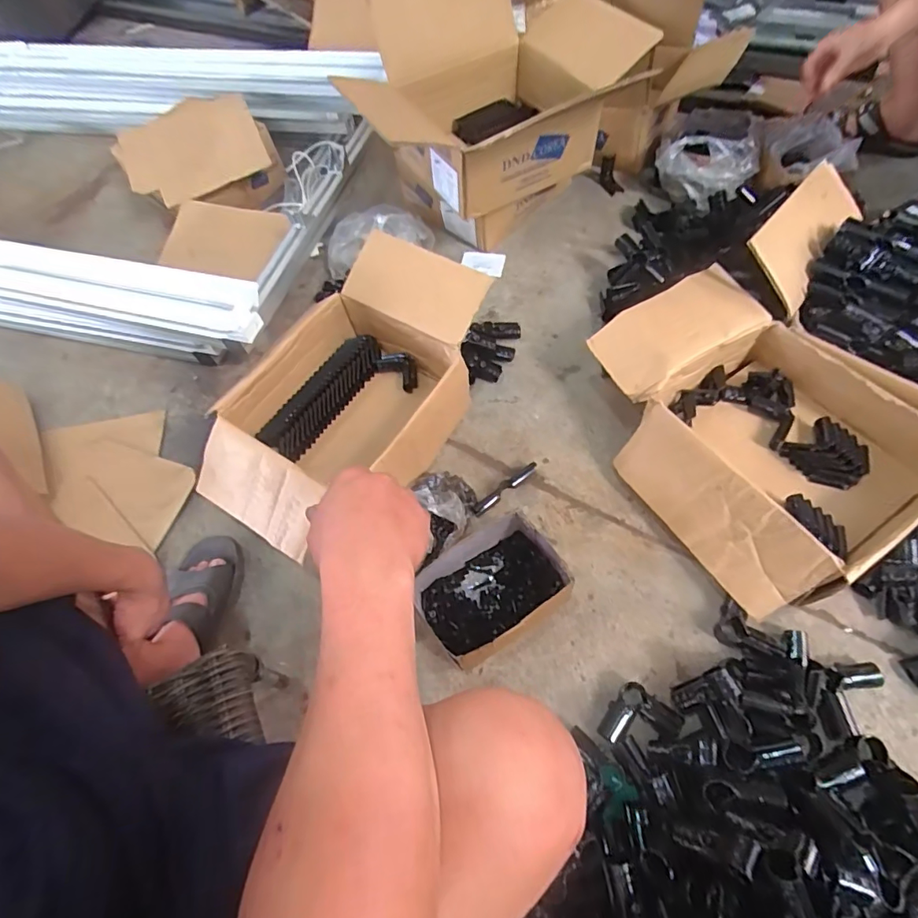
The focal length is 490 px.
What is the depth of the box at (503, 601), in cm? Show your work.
Edges: (431, 631), (551, 545)
True size ~ 20.9 cm
Size in pixels = sqrt((551 - 431)**2 + (631 - 545)**2) = 148 px
Distance from the camera = focal length * true size / size in pixels = 490 * 20.9 / 148 = 69.2 cm
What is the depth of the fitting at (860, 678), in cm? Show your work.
Edges: (833, 679), (884, 676)
True size ~ 6.5 cm
Size in pixels = sqrt((884 - 833)**2 + (679 - 676)**2) = 51 px
Distance from the camera = focal length * true size / size in pixels = 490 * 6.5 / 51 = 62.5 cm
